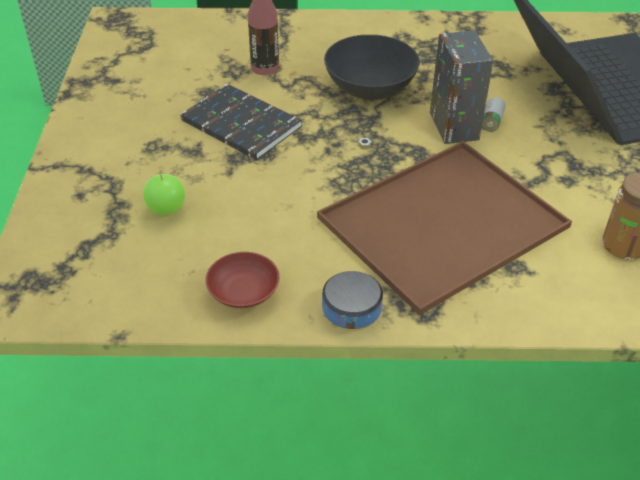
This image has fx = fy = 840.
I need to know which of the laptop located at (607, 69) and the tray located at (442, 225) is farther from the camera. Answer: laptop
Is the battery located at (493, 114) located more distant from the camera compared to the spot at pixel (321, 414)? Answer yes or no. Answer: no
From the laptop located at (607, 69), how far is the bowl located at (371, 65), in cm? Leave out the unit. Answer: 45
